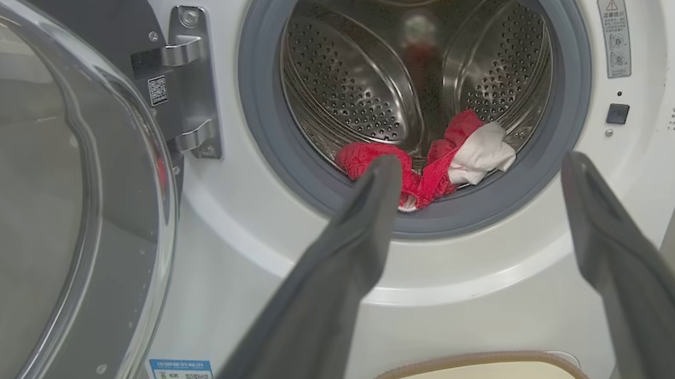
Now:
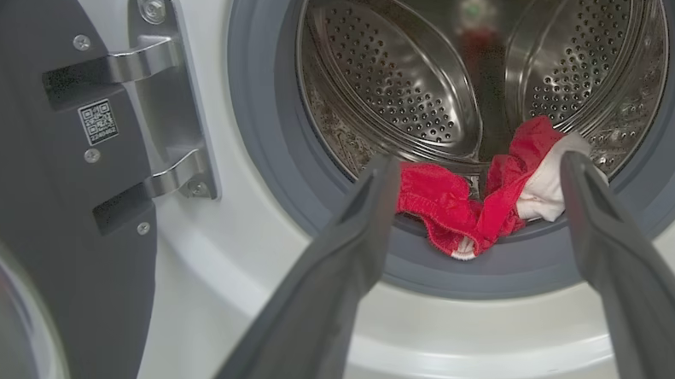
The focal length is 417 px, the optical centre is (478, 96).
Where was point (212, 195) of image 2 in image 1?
[218, 156]
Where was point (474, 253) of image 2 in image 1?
[415, 207]
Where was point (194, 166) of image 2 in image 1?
[207, 132]
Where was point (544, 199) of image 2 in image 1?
[468, 167]
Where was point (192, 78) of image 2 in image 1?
[212, 68]
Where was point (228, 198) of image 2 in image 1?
[229, 159]
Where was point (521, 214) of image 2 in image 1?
[452, 180]
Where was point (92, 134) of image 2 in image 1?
[154, 98]
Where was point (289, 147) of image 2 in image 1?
[279, 120]
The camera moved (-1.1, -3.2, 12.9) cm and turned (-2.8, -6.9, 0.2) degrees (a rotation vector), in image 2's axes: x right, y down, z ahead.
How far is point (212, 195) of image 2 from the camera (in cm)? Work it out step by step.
In image 1: (218, 156)
Lens distortion: small
With the camera's turn undone = (218, 156) rotated by (2.8, 6.9, -0.2) degrees = (285, 133)
Parallax in x = 285 - 212 = 73 px
Pixels from centre = 285 - 478 = -193 px
Depth = (focal length * move right - pixels from centre * move ahead) / parallax = (417 * (-1.1) - (-193) * 12.9) / 73 = (-458.7 - (-2489.7)) / 73 = 2031 / 73 = 27.8 cm
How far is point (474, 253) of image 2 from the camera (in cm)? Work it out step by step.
In image 1: (415, 207)
Lens distortion: small
With the camera's turn undone = (415, 207) rotated by (2.8, 6.9, -0.2) degrees = (466, 184)
Parallax in y = 184 - 253 = -69 px
Pixels from centre = 184 - 96 = 88 px
Depth = (focal length * move down - pixels from centre * move ahead) / parallax = (417 * (-3.2) - 88 * 12.9) / (-69) = (-1334.4 - 1135.2) / (-69) = -2469.6 / (-69) = 35.8 cm
